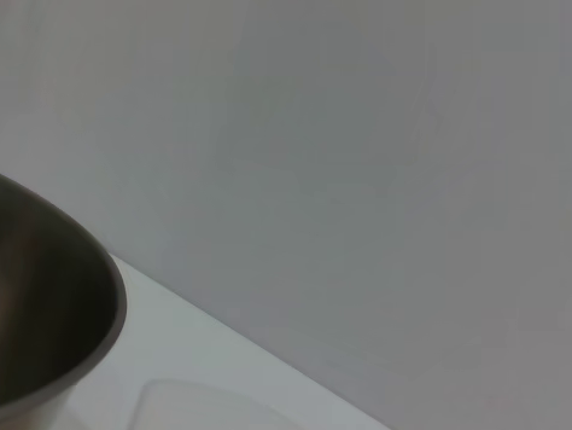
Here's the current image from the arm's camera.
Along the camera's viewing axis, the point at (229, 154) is 457 millimetres out.
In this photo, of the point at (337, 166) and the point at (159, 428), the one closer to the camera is the point at (159, 428).
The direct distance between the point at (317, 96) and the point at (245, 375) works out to 167 millimetres.
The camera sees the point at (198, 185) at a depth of 473 millimetres.
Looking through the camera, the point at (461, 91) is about 381 millimetres away.
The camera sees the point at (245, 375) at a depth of 427 millimetres.
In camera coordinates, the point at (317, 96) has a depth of 421 millimetres.
